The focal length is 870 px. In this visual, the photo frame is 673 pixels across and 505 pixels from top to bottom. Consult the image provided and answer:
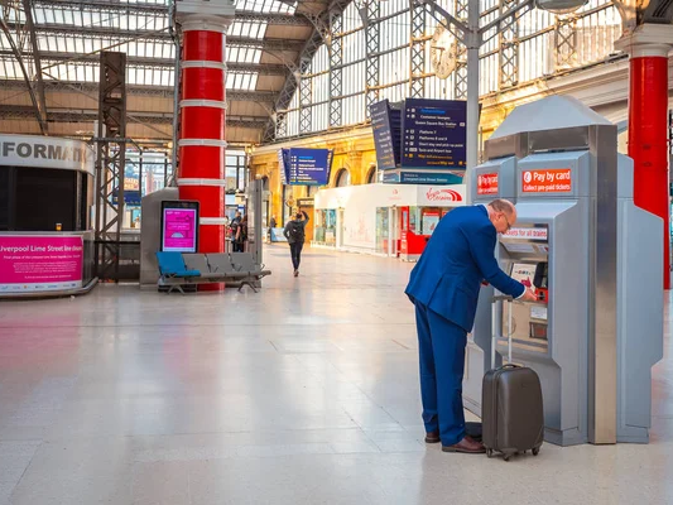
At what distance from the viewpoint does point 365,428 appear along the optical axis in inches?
226

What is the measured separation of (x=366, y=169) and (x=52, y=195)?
32991 millimetres

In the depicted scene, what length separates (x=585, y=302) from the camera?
5.42 m

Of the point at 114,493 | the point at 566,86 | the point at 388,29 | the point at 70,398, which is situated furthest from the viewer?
the point at 388,29

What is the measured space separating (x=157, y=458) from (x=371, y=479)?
1.26 metres

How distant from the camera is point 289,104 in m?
57.9

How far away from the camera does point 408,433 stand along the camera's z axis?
18.4 feet

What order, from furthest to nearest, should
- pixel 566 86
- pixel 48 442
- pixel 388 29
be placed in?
pixel 388 29 > pixel 566 86 > pixel 48 442

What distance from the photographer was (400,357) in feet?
29.1

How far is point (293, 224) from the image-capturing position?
900 inches

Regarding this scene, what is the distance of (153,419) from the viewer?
597 centimetres

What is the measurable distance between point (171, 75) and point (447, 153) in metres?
38.6

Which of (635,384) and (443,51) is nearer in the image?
(635,384)

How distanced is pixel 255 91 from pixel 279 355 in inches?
1992

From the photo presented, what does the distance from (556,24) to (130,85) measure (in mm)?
33896

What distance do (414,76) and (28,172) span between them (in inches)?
1140

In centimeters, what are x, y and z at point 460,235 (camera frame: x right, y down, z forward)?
(72, -10, 504)

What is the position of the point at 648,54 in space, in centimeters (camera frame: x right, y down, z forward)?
(673, -427, 1875)

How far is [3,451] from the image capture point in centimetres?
512

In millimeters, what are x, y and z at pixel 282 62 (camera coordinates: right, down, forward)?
(-3425, -11995, 55221)

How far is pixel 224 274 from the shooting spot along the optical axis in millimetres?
17180

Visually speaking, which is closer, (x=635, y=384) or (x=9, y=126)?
(x=635, y=384)

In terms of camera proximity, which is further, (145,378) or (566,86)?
(566,86)
